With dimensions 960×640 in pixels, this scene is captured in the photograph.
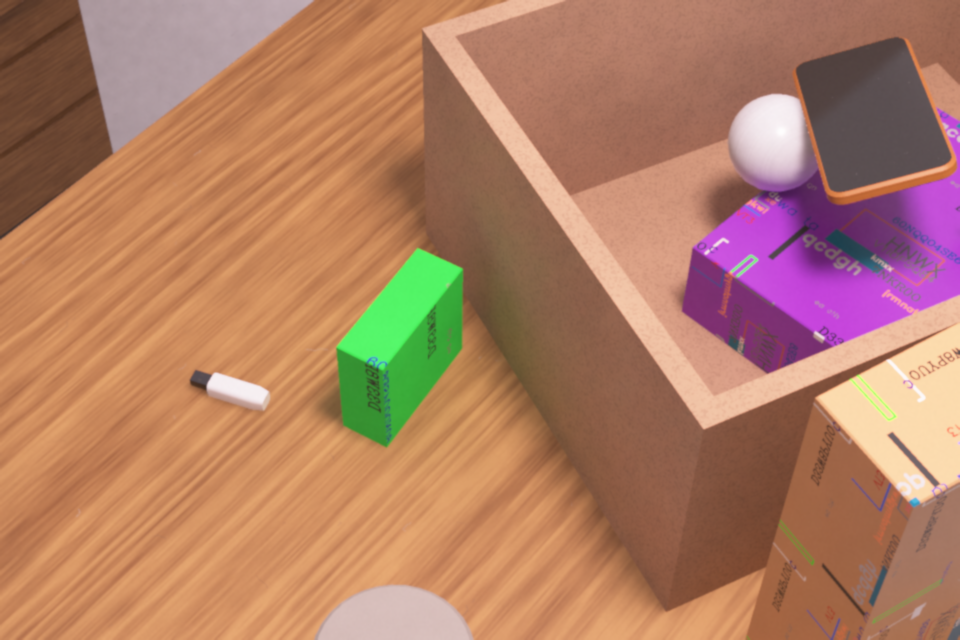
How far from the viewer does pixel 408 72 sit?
113.7 cm

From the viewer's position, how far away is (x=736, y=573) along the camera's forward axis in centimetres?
88.3

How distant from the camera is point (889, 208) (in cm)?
97.6

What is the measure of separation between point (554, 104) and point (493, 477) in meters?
0.23

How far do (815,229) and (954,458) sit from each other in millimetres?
370

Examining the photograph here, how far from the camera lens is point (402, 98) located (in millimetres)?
1121

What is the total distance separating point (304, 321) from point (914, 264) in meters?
0.36

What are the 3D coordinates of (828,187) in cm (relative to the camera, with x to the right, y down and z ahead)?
(18.5, -7.0, 87.5)

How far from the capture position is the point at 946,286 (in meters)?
0.94

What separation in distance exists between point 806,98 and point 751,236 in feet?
0.28

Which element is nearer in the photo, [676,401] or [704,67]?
[676,401]

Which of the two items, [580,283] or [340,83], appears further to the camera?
[340,83]

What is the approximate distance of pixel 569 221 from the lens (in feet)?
2.70

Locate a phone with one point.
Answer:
(872, 121)

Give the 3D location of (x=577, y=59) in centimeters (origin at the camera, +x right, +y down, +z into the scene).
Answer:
(5.7, -15.3, 96.9)

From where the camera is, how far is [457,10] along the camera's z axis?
117.8cm

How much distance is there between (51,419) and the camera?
951 millimetres

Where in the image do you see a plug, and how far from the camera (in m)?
(231, 390), 0.952 m

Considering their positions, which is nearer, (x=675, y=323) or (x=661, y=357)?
(x=661, y=357)
